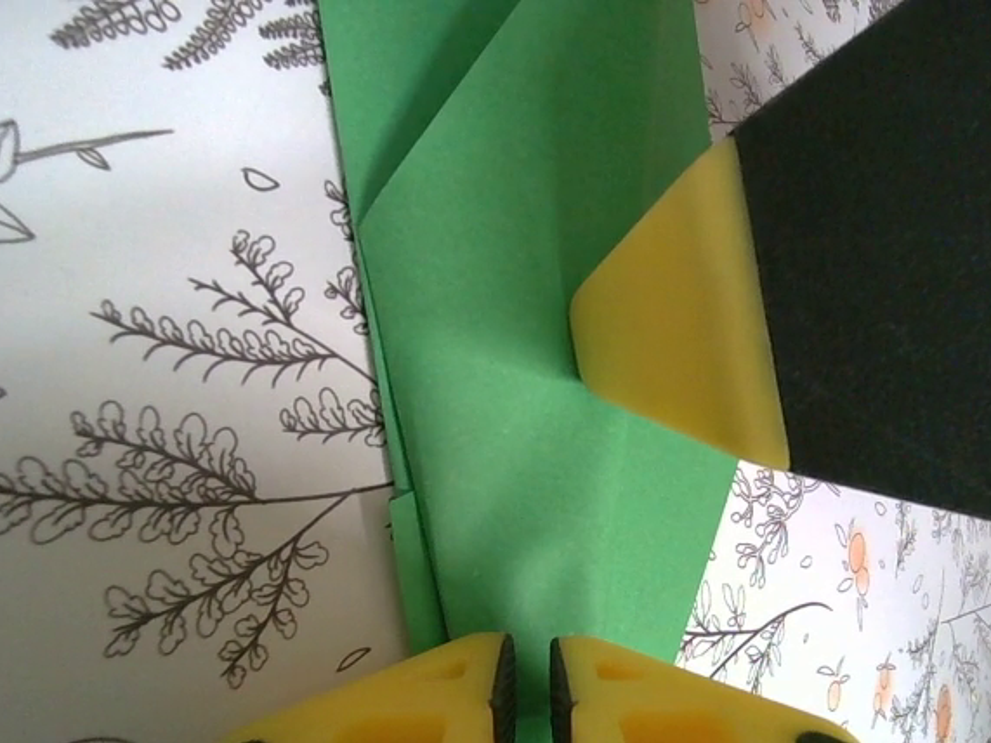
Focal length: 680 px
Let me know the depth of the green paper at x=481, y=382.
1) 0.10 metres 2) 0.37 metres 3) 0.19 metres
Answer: 1) 0.10 metres
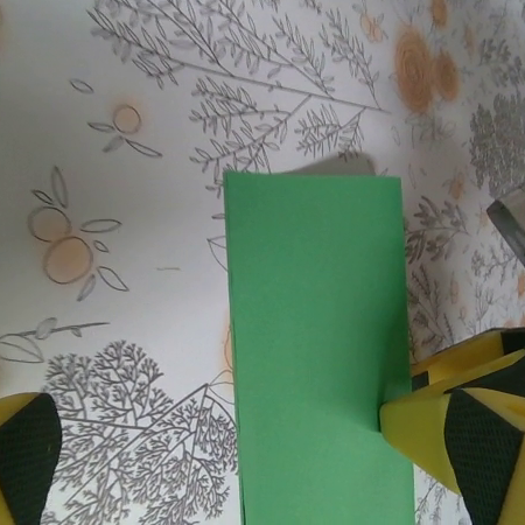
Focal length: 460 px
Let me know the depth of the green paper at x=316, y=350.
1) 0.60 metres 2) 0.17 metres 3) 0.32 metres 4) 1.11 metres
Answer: 2) 0.17 metres
